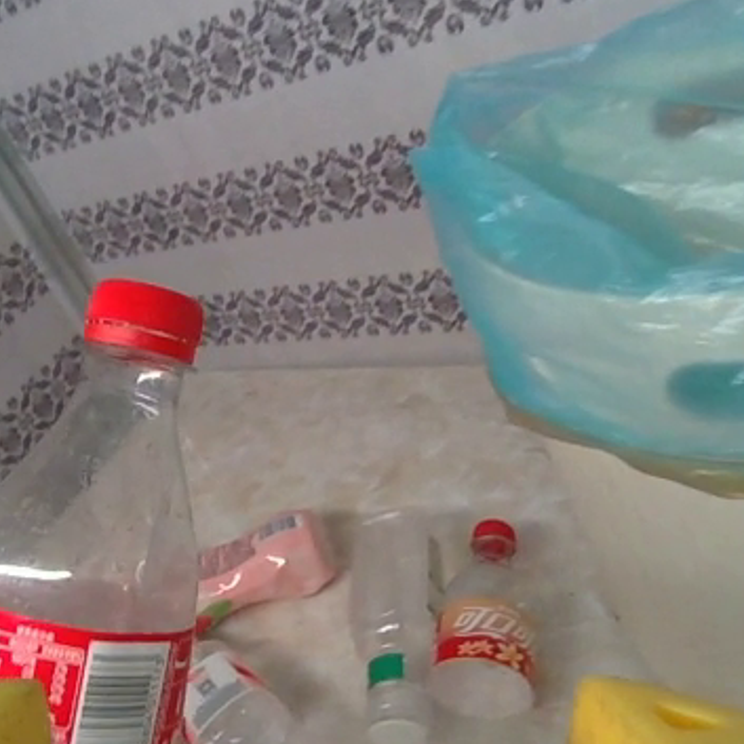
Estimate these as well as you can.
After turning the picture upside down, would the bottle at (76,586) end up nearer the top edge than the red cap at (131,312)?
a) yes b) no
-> a)
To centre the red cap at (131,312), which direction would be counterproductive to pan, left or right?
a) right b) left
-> a)
